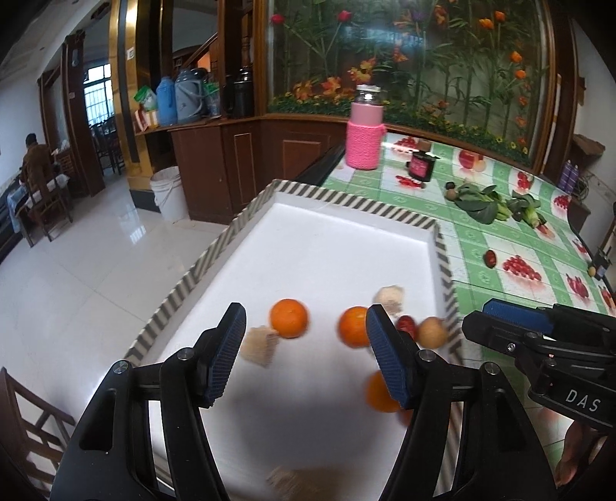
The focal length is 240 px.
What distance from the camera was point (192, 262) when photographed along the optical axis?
1323mm

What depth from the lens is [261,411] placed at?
13.5 centimetres

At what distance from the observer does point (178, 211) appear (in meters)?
1.633

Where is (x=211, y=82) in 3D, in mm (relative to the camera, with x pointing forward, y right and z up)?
(1167, -614, 1102)

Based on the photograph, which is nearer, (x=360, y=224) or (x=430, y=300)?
(x=430, y=300)

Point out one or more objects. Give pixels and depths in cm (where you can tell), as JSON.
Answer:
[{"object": "red date", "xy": [407, 326]}, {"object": "pink-sleeved bottle", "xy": [365, 131], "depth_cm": 42.9}, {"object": "tan round fruit", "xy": [432, 332], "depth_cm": 16.4}, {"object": "tiled floor", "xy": [96, 270]}, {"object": "dark jar", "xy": [422, 166], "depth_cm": 44.5}]

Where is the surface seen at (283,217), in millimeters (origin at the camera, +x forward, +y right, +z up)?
(302, -28, 45)

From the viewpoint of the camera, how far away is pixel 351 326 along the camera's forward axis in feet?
0.552

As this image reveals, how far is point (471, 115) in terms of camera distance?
966 millimetres

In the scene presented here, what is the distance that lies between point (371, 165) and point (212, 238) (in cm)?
127.1

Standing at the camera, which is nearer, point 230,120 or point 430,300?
point 430,300

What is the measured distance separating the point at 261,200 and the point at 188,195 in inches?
59.78

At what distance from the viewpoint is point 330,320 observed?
0.644ft

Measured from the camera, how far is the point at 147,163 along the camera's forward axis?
152.7cm

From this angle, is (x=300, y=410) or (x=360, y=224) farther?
(x=360, y=224)

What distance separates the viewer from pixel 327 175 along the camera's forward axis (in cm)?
44.1

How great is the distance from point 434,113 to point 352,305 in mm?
1360

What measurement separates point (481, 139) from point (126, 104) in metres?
2.533
